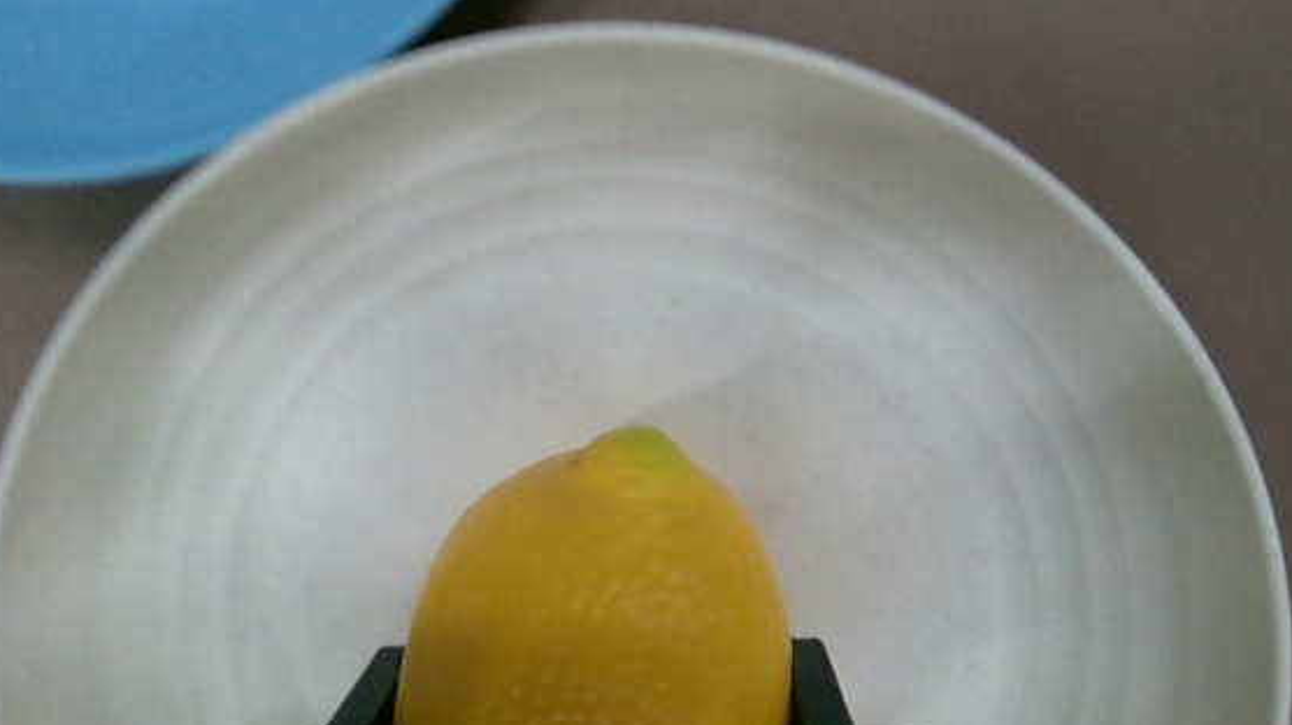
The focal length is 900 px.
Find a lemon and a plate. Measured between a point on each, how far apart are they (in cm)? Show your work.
Lemon: at (598, 672), depth ~ 11.7 cm
Plate: at (1002, 372), depth ~ 15.5 cm
Gap in the image plane ~ 7.7 cm
Depth gap = 15.5 - 11.7 = 3.8 cm
Distance = sqrt(gap in the image plane**2 + depth gap**2) = sqrt(7.7**2 + 3.8**2) = 8.6 cm
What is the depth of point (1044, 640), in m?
0.17
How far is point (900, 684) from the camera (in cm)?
16.8
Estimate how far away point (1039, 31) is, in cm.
16.7
